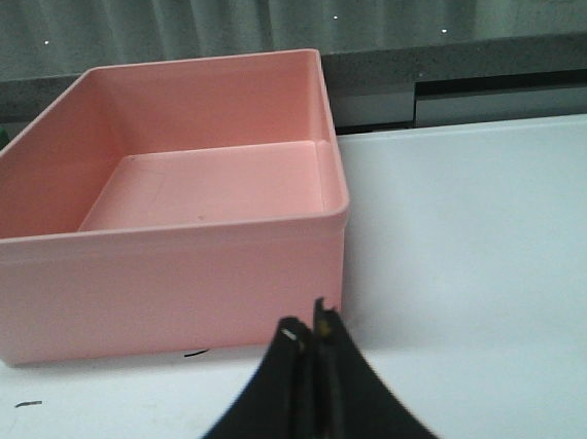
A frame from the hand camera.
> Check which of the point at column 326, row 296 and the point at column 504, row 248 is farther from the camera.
the point at column 504, row 248
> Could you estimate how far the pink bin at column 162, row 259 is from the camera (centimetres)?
approx. 27.8 cm
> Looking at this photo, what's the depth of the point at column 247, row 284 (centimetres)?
approx. 29.1 cm
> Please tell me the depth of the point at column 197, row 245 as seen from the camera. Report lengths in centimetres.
approx. 27.3 cm
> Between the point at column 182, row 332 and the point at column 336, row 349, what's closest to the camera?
the point at column 336, row 349
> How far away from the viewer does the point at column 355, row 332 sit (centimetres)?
approx. 33.0 cm
